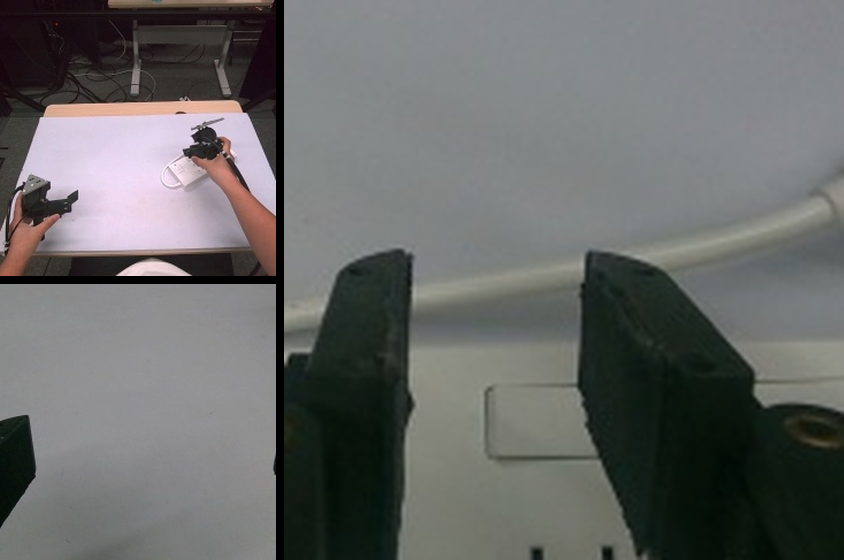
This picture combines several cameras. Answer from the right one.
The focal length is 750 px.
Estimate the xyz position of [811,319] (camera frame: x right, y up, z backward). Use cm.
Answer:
(5.6, -0.9, -18.7)

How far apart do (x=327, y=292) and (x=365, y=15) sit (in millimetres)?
85

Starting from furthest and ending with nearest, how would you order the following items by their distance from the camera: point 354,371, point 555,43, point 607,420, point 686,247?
point 555,43 > point 686,247 > point 607,420 > point 354,371

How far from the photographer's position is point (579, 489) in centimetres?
14.1

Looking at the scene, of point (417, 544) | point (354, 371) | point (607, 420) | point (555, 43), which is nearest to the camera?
point (354, 371)

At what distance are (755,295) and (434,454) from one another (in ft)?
0.29

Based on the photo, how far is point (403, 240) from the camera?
183 millimetres

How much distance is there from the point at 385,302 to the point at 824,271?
140 millimetres

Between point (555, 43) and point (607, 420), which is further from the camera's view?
point (555, 43)

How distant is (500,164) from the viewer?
19.4cm

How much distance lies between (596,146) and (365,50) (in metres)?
0.07

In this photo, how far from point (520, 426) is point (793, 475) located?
77 mm

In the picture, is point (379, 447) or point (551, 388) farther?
point (551, 388)

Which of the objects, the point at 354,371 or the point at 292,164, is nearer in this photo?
the point at 354,371

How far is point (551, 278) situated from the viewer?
165 millimetres

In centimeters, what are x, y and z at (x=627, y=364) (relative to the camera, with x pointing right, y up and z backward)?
(0.7, -1.0, -8.9)

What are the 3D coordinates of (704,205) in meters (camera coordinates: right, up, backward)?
(0.034, 0.019, -0.195)

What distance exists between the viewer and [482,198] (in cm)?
19.0

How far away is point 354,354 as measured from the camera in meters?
0.07

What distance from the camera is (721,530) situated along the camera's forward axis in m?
0.08

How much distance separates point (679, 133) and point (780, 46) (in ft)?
0.13

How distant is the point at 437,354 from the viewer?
5.78 inches

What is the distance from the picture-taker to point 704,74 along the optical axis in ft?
0.69
